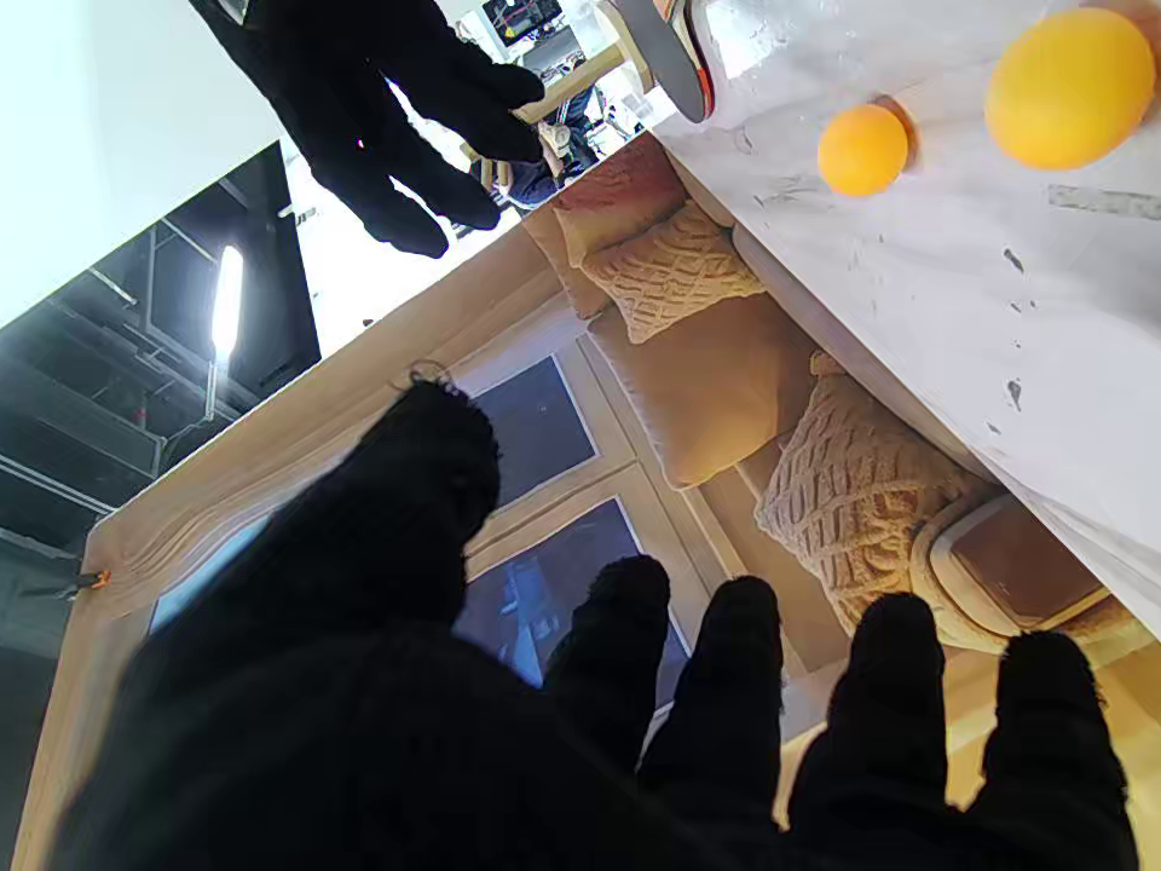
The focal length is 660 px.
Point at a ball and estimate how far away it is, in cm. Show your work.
Position in the image: (862, 146)
Edge pixels: (844, 113), (882, 189)
Span in pixels = sqrt((882 - 844)**2 + (189 - 113)**2) = 85 px
True span ~ 3.8 cm
Distance from the camera = focal length * true span / span in pixels = 660 * 3.8 / 85 = 29.5 cm
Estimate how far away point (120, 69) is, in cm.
93.4
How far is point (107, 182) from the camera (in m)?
1.027
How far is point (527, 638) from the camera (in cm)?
62.2
